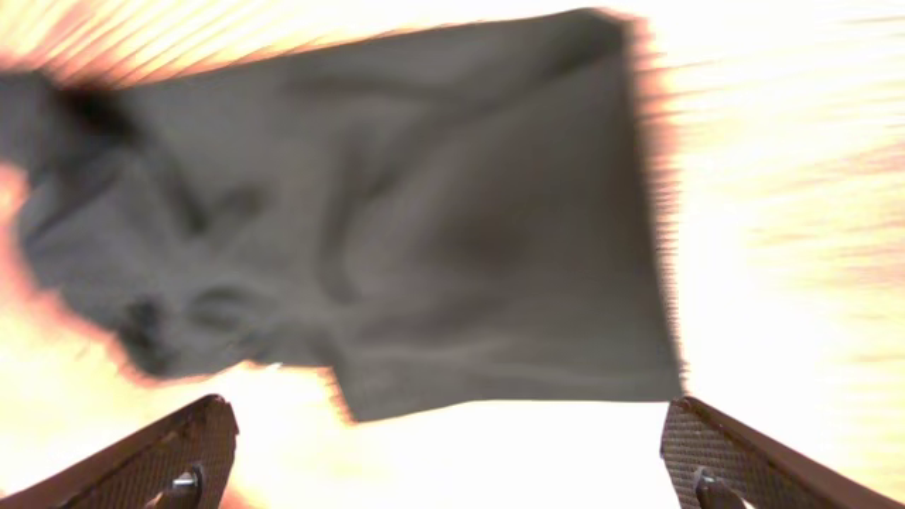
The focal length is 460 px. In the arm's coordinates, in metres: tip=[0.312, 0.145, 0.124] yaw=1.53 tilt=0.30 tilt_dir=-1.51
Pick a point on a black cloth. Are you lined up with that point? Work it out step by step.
Black cloth: pixel (354, 207)
Going straight down, the gripper lands at: (536, 205)
Error right in the image ≈ -0.095 m
Error up in the image ≈ -0.013 m
Image right, in the arm's axes = (cos(yaw), sin(yaw)) = (cos(1.53), sin(1.53)) = (0.041, 0.999)
Image up, in the arm's axes = (-sin(yaw), cos(yaw)) = (-0.999, 0.041)
Move = error right × image right + error up × image up = -0.095 × (0.041, 0.999) + (-0.013) × (-0.999, 0.041) = (0.009, -0.095) m
Target = tip + move = (0.312, 0.145) + (0.009, -0.095) = (0.321, 0.050) m
Distance to move = √(0.009² + (-0.095)²) = 0.095 m
Lined up (within 0.02 m)? 0.095 ≥ 0.02, so no
